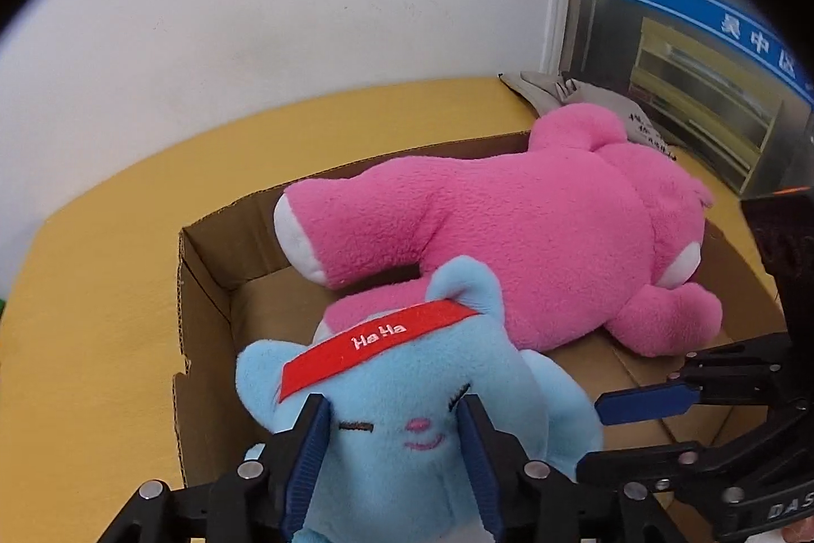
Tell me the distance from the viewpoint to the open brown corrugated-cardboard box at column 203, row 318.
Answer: Close to 20.3 cm.
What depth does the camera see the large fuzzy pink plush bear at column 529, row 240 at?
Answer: About 18.9 cm from the camera.
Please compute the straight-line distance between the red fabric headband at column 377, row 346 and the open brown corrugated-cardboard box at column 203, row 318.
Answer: My estimate is 14.1 cm.
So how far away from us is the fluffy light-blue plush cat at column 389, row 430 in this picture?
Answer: 11.3 cm.
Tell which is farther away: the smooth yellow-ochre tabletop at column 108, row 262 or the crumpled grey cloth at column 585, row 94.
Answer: It would be the crumpled grey cloth.
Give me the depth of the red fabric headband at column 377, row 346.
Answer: The depth is 12.5 cm.
